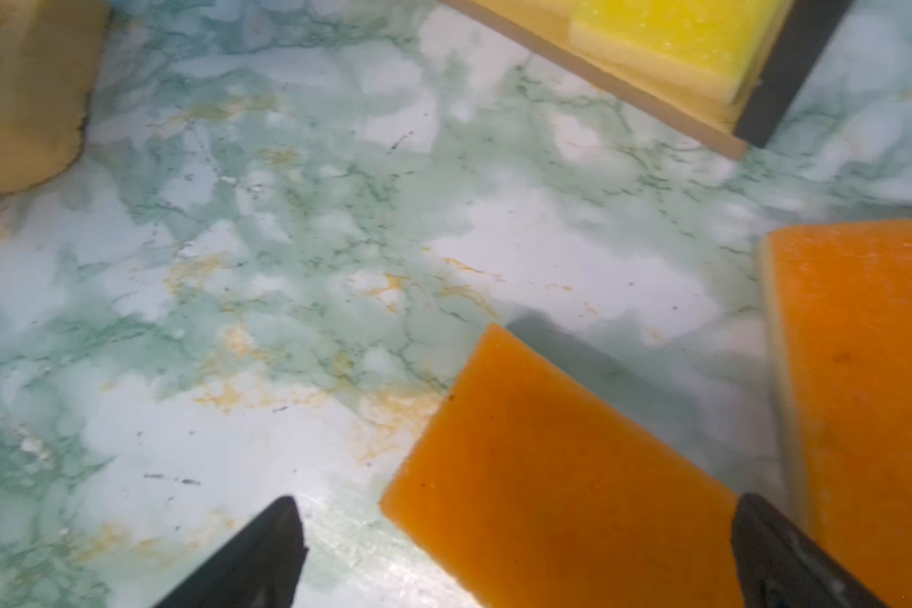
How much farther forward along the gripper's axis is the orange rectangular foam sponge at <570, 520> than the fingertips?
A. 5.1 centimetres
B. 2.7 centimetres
B.

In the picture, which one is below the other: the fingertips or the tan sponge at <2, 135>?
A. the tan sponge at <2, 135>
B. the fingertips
B.

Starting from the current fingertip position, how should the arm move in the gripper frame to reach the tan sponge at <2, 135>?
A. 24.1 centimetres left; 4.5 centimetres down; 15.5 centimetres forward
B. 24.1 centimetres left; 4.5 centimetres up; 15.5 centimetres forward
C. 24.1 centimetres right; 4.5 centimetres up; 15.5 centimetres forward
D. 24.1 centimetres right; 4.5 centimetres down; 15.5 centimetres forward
B.

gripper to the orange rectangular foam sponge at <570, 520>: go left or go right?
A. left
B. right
B.

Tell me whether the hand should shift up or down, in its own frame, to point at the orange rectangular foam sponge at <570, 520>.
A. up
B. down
B.

